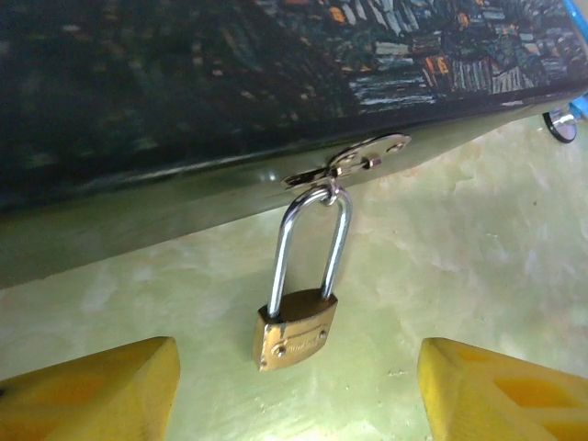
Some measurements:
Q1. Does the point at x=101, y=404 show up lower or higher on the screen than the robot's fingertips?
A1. lower

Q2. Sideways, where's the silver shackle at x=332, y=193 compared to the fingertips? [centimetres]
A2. 0.9 centimetres right

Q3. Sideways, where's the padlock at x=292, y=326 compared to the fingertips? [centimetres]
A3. 0.2 centimetres left

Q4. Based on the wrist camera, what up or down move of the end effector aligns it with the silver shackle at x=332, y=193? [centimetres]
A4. 3.0 centimetres up

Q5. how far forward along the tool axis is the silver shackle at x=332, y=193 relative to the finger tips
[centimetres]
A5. 2.2 centimetres

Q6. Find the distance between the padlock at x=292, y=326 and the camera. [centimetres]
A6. 12.1 centimetres

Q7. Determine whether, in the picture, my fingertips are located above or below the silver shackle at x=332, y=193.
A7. below

